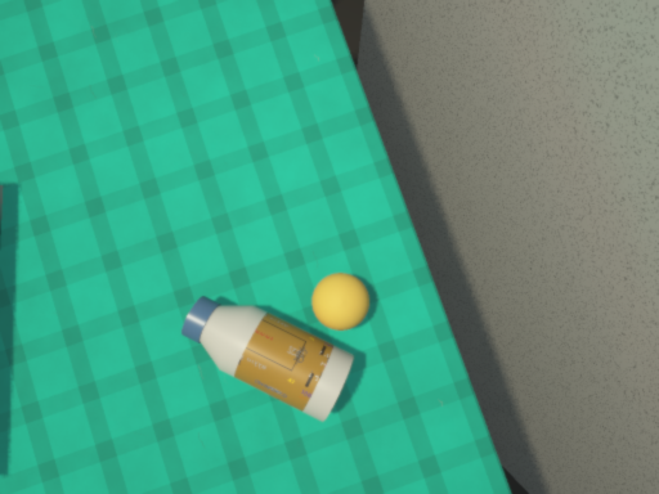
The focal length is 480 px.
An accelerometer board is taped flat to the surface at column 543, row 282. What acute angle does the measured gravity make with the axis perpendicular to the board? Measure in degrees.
90 deg
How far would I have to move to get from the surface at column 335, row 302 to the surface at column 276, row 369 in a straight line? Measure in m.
0.057 m
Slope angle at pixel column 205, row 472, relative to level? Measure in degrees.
0 deg
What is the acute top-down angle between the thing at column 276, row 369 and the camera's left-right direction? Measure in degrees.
26 deg
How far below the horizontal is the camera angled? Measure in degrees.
85 deg
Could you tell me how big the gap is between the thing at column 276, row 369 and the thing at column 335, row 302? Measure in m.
0.009 m
